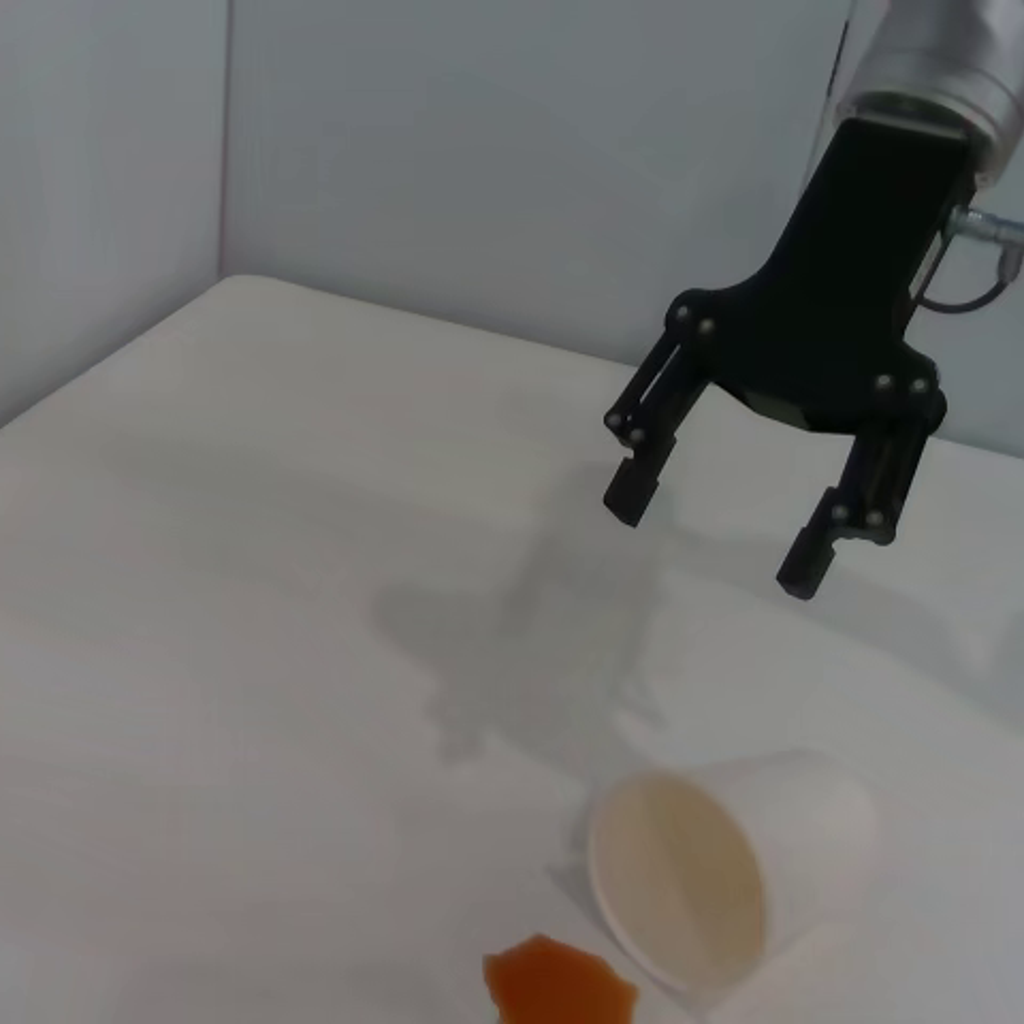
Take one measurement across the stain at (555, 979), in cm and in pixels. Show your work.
Physical span: about 4.5 cm
Edges: (485, 979), (621, 979)
Span in the image = 621 - 485 = 136 px
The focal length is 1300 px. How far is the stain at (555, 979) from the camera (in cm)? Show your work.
Depth = focal length * physical span / span in the image = 1300 * 4.5 / 136 = 43.0 cm
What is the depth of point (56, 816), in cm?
45.3
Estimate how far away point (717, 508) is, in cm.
72.8
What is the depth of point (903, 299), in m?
0.409
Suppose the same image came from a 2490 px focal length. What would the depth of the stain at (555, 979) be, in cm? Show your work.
Depth = focal length * physical span / span in the image = 2490 * 4.5 / 136 = 82.4 cm
